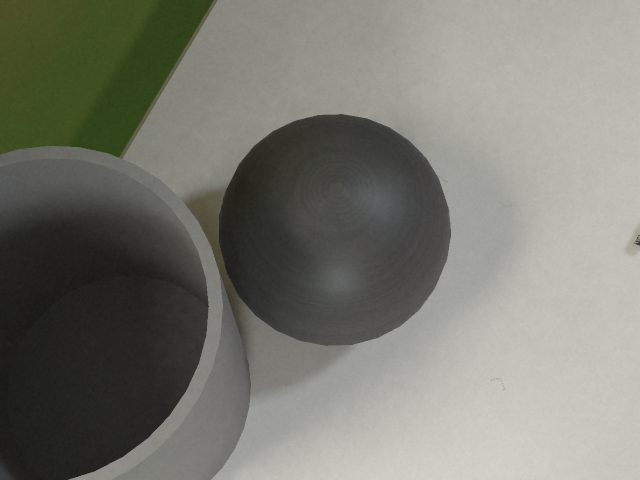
the depth at point (605, 189)?
325 mm
How far from the camera would you say point (62, 157) is?
219 mm
Depth reading at the ball at (334, 229)?
252 mm
Check whether the distance from the camera to point (412, 257) exceeds 100 mm.
yep
Okay, point (20, 478) versus point (138, 336): which one's closer to the camera?
point (20, 478)
How much farther off is point (113, 55) than point (221, 240)?
120 mm
